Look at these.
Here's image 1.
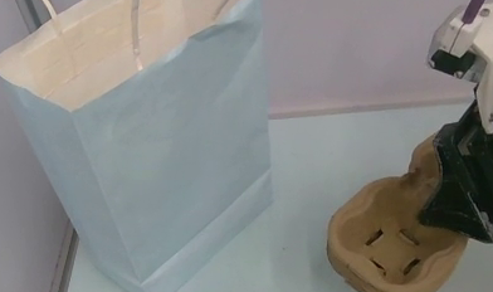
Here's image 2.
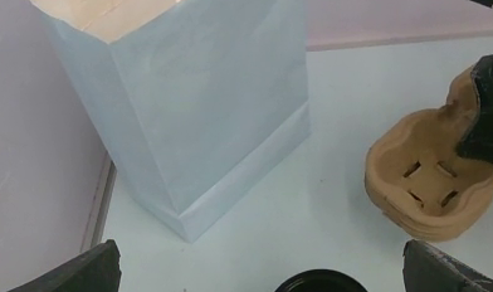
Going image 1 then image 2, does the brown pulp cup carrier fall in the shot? no
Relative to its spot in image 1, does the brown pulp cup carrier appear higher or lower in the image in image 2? higher
